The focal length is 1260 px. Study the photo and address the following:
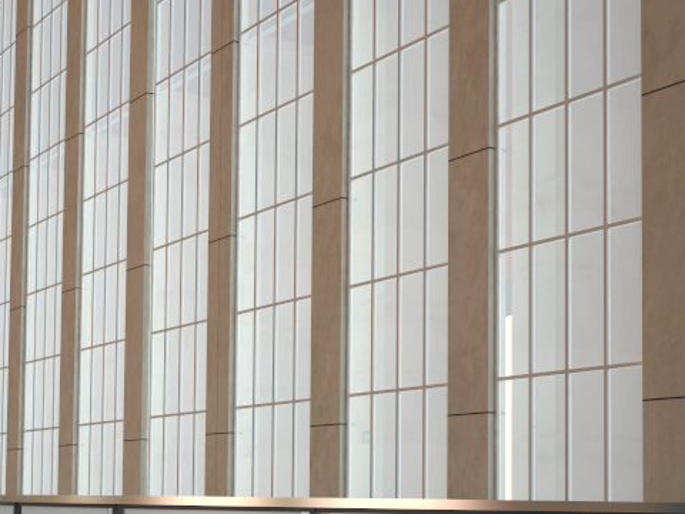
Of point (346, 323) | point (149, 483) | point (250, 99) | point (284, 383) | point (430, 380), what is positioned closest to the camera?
point (430, 380)

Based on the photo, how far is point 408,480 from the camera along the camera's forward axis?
1801 cm

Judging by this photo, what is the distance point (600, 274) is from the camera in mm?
15664

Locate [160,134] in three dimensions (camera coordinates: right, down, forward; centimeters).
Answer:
(-364, -242, 2553)

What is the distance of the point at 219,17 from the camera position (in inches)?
936

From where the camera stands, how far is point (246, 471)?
21547mm

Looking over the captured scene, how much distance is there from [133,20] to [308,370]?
10.0 metres

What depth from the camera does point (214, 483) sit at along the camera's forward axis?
72.4ft

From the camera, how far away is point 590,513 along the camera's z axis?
32.1 feet

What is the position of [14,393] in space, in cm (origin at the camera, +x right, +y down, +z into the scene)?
(-801, 329, 3027)

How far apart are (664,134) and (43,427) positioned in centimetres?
1827

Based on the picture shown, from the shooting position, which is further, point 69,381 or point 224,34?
point 69,381

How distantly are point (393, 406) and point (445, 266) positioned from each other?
7.24ft

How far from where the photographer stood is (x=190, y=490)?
23.0 m

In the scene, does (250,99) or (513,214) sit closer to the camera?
(513,214)

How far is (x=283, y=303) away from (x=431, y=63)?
4751 millimetres

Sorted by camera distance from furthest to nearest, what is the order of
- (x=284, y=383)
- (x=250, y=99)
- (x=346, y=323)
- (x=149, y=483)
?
1. (x=149, y=483)
2. (x=250, y=99)
3. (x=284, y=383)
4. (x=346, y=323)

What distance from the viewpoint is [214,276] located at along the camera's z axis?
22866 millimetres

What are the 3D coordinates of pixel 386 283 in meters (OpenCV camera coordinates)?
(0.63, 0.40, 19.02)

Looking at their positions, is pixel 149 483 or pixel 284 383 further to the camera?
pixel 149 483

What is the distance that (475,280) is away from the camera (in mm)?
17205

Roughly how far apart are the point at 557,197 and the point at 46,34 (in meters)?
18.3

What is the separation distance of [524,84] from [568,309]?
3116 millimetres
